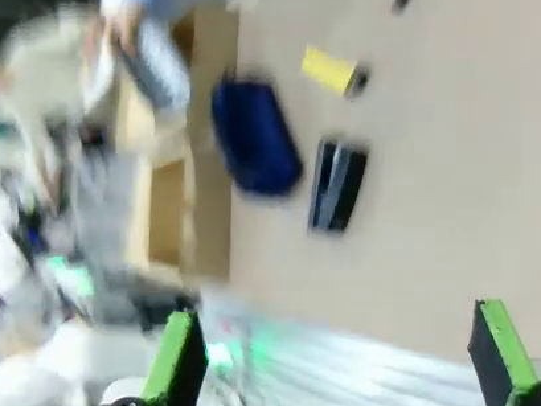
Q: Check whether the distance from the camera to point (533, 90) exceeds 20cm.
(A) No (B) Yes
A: B
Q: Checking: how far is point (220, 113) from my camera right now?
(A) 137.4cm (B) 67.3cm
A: B
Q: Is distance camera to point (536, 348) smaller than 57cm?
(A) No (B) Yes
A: B
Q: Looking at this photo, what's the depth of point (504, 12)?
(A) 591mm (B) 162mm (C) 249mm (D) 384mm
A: D
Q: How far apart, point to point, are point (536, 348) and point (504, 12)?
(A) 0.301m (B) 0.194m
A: A
